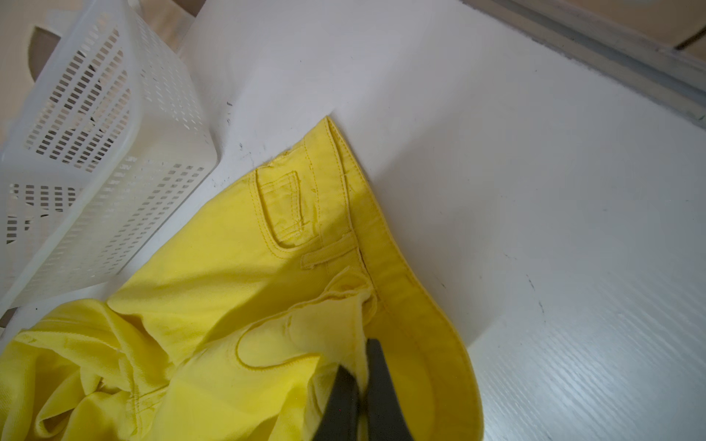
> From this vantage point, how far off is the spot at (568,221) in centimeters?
roughly 15.8 cm
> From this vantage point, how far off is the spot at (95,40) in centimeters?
roughly 33.9 cm
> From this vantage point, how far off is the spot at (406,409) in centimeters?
roughly 14.2 cm
